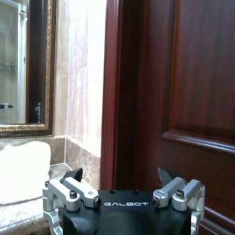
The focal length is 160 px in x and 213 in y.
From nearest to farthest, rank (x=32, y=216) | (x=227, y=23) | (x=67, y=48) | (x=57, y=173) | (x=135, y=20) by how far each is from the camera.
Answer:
1. (x=227, y=23)
2. (x=32, y=216)
3. (x=135, y=20)
4. (x=57, y=173)
5. (x=67, y=48)

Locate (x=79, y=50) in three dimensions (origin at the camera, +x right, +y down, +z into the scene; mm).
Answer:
(-191, -257, 815)

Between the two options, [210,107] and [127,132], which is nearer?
[210,107]

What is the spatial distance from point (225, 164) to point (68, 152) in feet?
2.303

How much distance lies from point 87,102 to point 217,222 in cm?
57.2

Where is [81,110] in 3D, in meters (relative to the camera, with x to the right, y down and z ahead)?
(-0.175, -0.025, 0.777)

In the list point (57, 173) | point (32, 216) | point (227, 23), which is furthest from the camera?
point (57, 173)

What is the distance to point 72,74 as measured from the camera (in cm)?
87.2

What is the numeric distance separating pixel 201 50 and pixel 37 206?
0.640m

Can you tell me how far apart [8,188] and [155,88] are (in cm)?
59.1

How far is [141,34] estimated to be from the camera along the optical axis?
0.620 metres

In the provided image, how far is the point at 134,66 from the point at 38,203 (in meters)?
0.515

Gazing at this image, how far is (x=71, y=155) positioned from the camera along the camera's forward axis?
828 mm

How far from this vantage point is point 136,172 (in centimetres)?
62.2

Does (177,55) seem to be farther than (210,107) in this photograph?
Yes

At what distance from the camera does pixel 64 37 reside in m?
0.907

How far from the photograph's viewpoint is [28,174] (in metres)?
0.649

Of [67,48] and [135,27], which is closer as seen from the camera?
[135,27]

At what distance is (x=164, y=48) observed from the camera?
0.545 m

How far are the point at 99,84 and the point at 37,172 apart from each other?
39.6 cm

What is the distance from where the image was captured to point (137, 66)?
0.627m

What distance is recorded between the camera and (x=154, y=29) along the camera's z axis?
0.576m

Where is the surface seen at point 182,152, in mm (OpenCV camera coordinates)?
(196, 80, 487)
